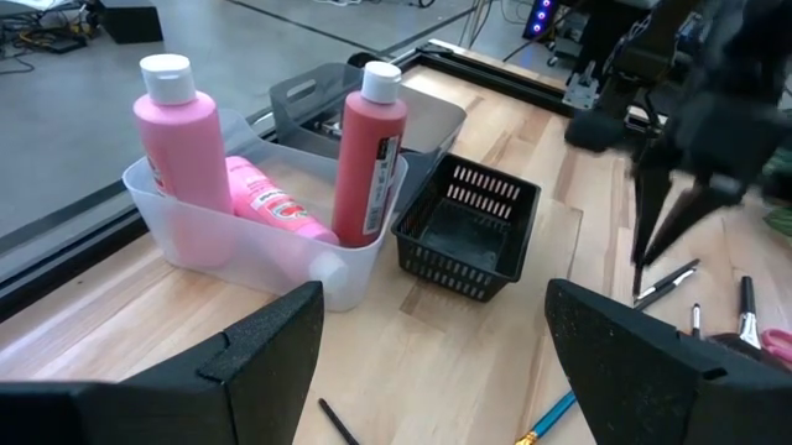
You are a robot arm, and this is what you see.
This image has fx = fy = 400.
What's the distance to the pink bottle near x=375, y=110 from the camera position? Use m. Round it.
0.30 metres
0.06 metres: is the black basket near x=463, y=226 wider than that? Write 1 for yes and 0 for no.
1
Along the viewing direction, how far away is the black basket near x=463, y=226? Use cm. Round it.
44 centimetres
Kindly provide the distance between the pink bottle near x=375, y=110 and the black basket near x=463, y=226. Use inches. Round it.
7 inches
